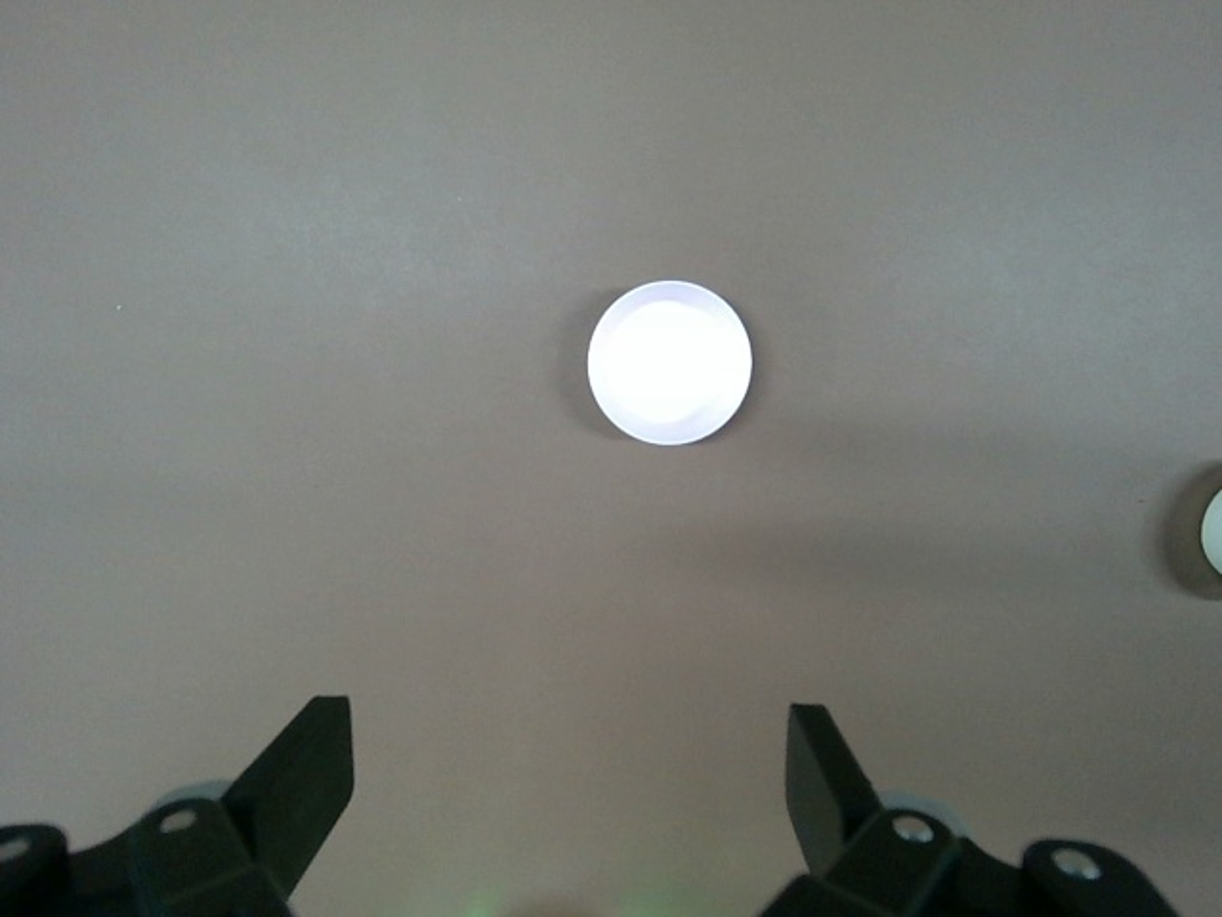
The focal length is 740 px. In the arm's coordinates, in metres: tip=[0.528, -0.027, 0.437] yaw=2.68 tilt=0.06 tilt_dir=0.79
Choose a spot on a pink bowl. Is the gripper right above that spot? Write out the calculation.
Pink bowl: pixel (669, 363)
Spot straight below the gripper: (615, 462)
Offset right in the picture ≈ 0.044 m
Offset up in the picture ≈ 0.078 m
Picture right, in the arm's axes = (cos(yaw), sin(yaw)) = (cos(2.68), sin(2.68)) = (-0.895, 0.445)
Picture up, in the arm's axes = (-sin(yaw), cos(yaw)) = (-0.445, -0.895)
Move = offset right × picture right + offset up × picture up = 0.044 × (-0.895, 0.445) + 0.078 × (-0.445, -0.895) = (-0.074, -0.050) m
Target = tip + move = (0.528, -0.027) + (-0.074, -0.050) = (0.454, -0.077) m
Length of the move = √((-0.074)² + (-0.050)²) = 0.089 m
Lined up (within 0.02 m)? 0.089 ≥ 0.02, so no
